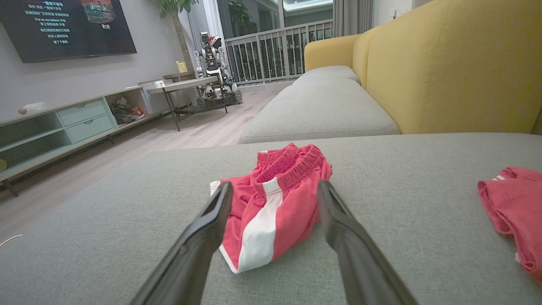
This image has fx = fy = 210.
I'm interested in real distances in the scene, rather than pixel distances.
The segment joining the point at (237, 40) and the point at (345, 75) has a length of 3.1 m.
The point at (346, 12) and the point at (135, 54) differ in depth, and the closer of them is the point at (135, 54).
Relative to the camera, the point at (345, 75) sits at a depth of 1.7 m.
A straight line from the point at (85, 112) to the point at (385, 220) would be 2.6 m long.
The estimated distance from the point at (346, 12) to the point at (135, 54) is 3.1 m.
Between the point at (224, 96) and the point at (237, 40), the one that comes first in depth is the point at (224, 96).
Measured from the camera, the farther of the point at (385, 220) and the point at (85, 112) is the point at (85, 112).
